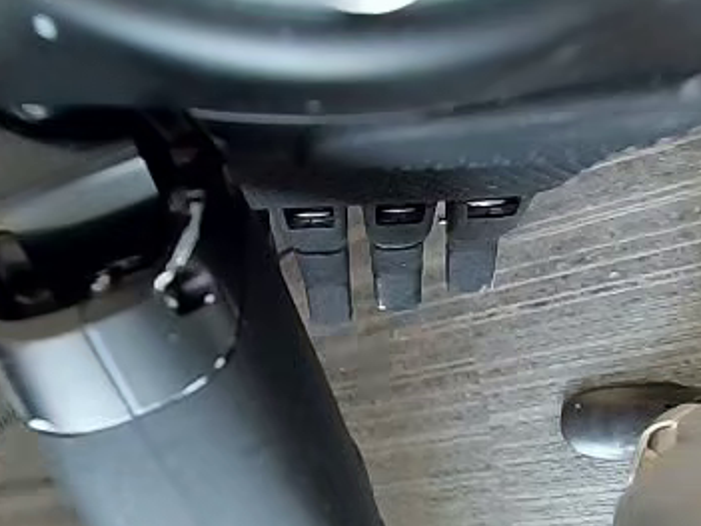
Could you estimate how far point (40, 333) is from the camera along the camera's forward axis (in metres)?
0.055

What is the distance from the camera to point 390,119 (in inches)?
2.49

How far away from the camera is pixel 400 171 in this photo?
76mm

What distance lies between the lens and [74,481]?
0.063 meters

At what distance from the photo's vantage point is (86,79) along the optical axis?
55mm

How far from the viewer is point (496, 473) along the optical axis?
58.8cm

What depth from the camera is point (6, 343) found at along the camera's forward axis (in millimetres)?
55

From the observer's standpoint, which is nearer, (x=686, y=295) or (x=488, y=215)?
(x=488, y=215)

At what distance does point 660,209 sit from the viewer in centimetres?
55.2

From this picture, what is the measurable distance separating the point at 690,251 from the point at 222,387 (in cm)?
57.1

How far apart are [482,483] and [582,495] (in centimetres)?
9.3

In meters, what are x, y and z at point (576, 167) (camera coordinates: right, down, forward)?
(0.027, -0.011, 0.076)

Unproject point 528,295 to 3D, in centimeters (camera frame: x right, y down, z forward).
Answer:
(16.8, 3.2, 58.4)

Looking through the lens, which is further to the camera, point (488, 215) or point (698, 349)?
point (698, 349)

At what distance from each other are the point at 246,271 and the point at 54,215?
1.9cm

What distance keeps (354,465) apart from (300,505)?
13 mm

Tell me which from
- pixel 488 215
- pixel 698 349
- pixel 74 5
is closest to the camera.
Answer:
pixel 74 5

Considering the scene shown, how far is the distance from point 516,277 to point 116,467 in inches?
21.98

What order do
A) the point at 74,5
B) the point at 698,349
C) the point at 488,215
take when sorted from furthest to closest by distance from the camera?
the point at 698,349 → the point at 488,215 → the point at 74,5

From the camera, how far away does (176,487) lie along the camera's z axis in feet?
0.207

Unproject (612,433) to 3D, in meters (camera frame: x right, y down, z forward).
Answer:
(0.234, 0.153, 0.537)

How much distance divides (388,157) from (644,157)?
550 mm

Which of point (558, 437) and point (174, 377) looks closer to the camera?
point (174, 377)
